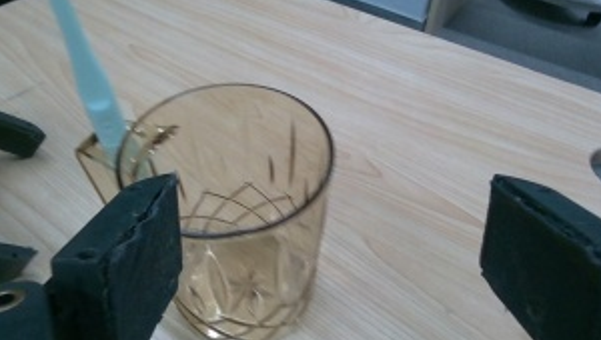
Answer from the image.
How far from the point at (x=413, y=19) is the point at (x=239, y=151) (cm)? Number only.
155.3
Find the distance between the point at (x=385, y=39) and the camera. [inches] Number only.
16.3
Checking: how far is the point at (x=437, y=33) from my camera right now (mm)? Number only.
1670
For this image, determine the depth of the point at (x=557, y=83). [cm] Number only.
37.1
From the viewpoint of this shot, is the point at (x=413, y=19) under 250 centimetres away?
Yes
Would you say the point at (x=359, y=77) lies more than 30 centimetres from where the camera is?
Yes
